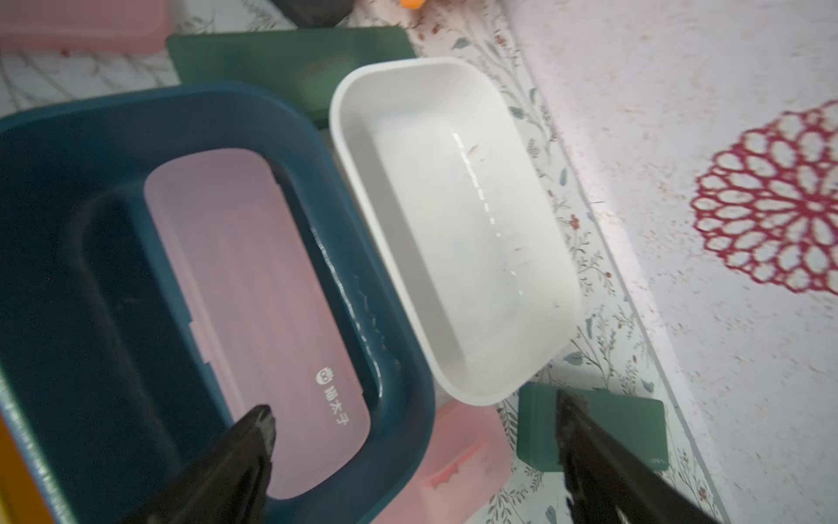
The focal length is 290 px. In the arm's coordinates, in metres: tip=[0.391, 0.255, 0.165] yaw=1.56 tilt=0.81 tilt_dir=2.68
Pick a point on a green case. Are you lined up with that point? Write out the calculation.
Green case: pixel (634, 422)
Going straight down, the gripper lands at: (342, 376)
Gap right in the image: about 0.321 m
Gap up in the image: about -0.059 m
Image right, in the arm's axes = (cos(yaw), sin(yaw)) = (cos(1.56), sin(1.56)) = (0.011, 1.000)
Image up, in the arm's axes = (-sin(yaw), cos(yaw)) = (-1.000, 0.011)
Move = gap right * image right + gap up * image up = 0.321 * (0.011, 1.000) + (-0.059) * (-1.000, 0.011) = (0.063, 0.320) m
Target = tip + move = (0.391, 0.255) + (0.063, 0.320) = (0.454, 0.575) m
Length of the move = sqrt(0.063^2 + 0.320^2) = 0.326 m
Lined up (within 0.02 m)? 0.326 >= 0.02, so no
